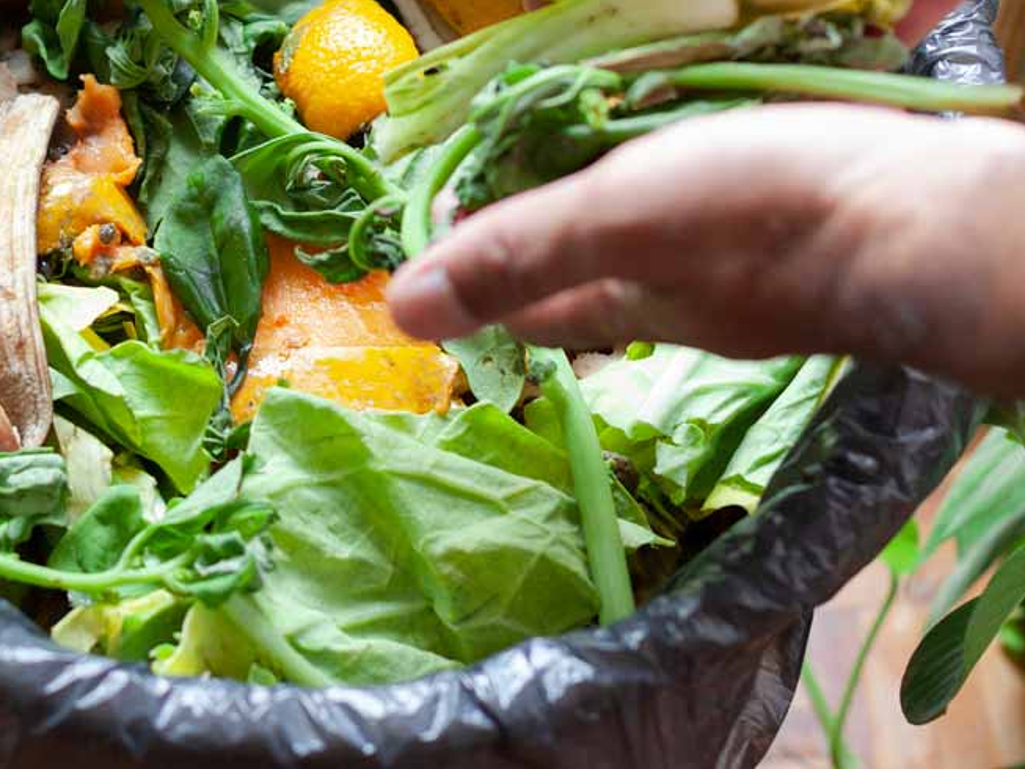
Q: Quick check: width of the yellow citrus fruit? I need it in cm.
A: 4.7
